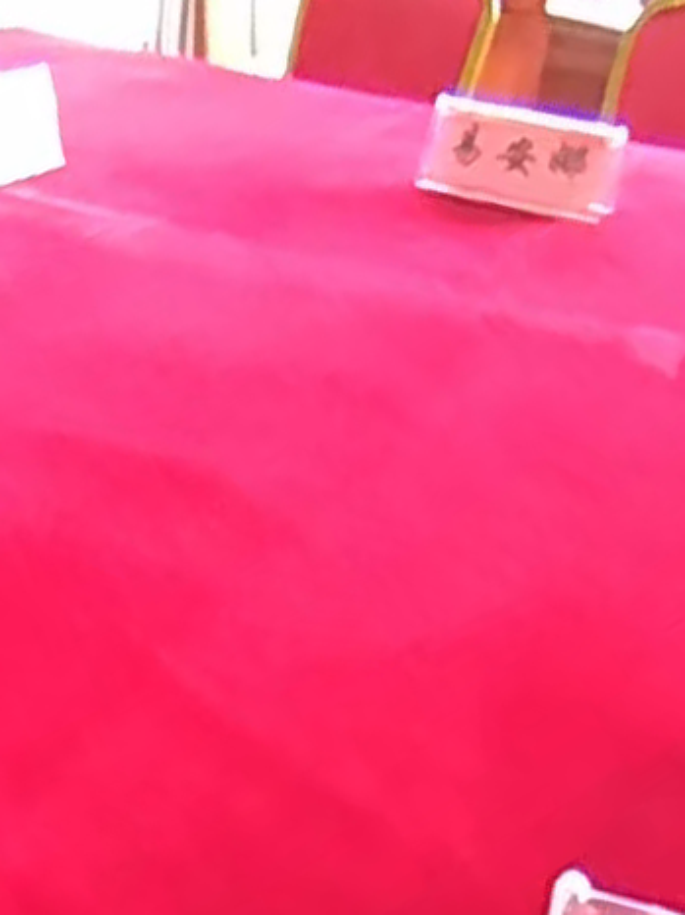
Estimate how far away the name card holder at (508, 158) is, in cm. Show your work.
Edges: (425, 140), (621, 178)
Physical span ≈ 23.6 cm
Span in pixels = √((621 − 425)² + (178 − 140)²) = 200 px
Focal length ≈ 1400 px
Depth = focal length × physical span ÷ span in pixels = 1400 × 23.6 ÷ 200 = 165.2 cm
